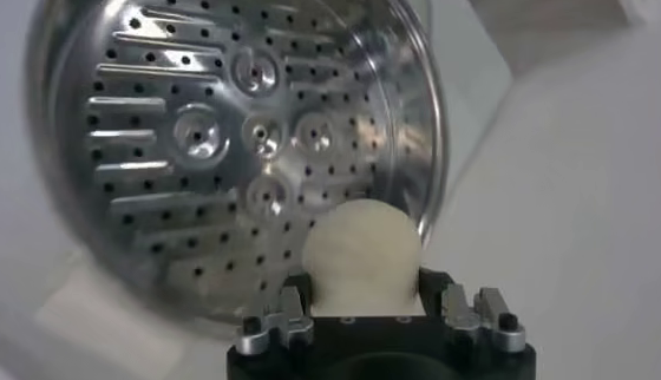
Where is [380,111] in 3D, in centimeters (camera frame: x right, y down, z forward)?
(4.9, -7.6, 37.9)

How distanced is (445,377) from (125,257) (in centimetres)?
24.2

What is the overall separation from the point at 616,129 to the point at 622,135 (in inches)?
0.61

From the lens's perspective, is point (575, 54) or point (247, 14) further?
point (575, 54)

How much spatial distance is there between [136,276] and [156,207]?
5.2 cm

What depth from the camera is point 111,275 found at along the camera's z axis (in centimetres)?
26.6

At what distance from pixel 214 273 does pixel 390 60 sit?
0.796 feet

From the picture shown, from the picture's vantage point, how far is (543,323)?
39.8 centimetres

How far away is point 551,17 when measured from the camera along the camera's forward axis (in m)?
0.840

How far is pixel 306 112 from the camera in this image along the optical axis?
35.5cm

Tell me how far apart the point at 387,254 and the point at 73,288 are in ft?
1.075

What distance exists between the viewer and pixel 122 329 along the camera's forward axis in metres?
0.400

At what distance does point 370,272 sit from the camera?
8.60 inches

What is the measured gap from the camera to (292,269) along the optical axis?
349 millimetres

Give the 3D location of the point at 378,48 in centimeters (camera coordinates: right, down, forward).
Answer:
(4.5, -13.2, 36.2)

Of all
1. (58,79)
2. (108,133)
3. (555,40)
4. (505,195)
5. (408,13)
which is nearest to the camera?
(58,79)

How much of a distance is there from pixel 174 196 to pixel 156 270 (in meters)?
0.057

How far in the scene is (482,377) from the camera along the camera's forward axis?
13.3cm

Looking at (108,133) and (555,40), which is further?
(555,40)

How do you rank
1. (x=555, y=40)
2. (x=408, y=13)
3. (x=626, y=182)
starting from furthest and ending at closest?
(x=555, y=40) → (x=626, y=182) → (x=408, y=13)

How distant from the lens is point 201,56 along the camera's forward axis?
0.311m

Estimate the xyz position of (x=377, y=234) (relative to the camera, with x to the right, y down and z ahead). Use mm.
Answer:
(27, 25, 223)

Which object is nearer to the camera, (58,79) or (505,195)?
(58,79)
